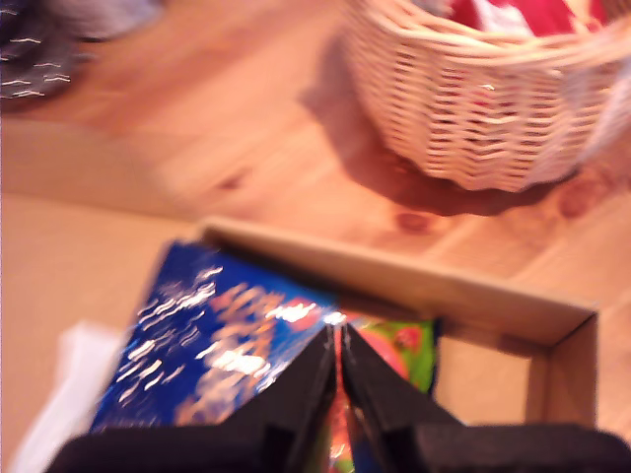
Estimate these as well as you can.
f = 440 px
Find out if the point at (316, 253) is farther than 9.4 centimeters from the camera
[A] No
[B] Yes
B
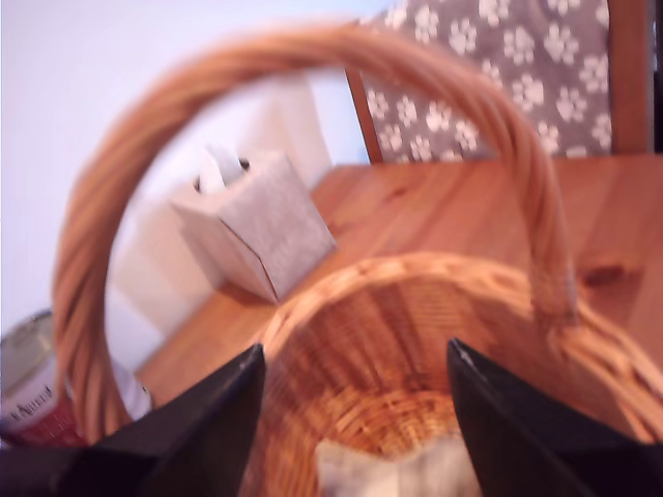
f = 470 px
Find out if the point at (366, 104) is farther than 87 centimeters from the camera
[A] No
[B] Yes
A
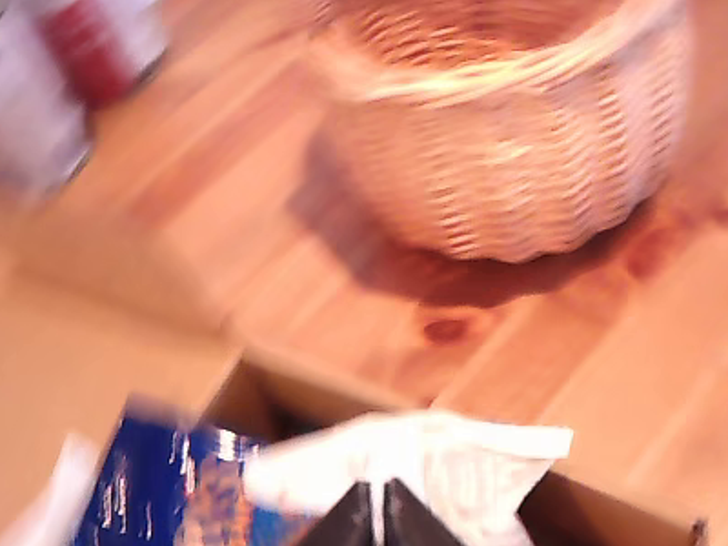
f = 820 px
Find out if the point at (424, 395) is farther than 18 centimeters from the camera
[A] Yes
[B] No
A
